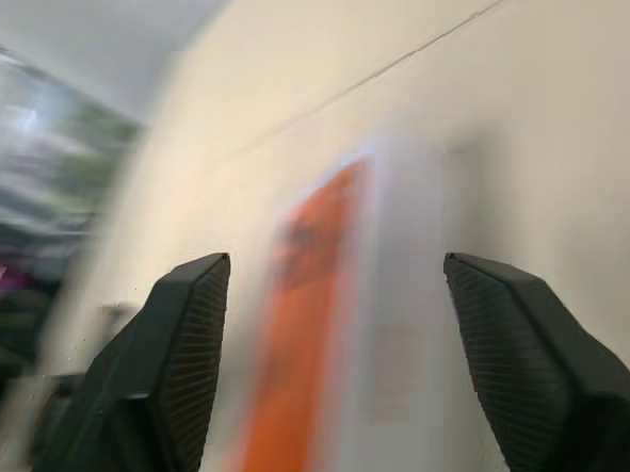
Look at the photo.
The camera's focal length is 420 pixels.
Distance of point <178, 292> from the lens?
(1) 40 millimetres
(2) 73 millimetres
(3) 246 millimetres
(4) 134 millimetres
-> (2) 73 millimetres
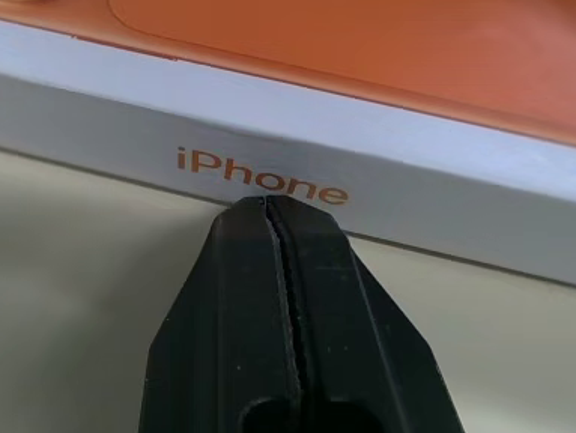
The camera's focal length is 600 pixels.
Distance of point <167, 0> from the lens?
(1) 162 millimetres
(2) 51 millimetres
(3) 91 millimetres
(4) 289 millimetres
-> (3) 91 millimetres
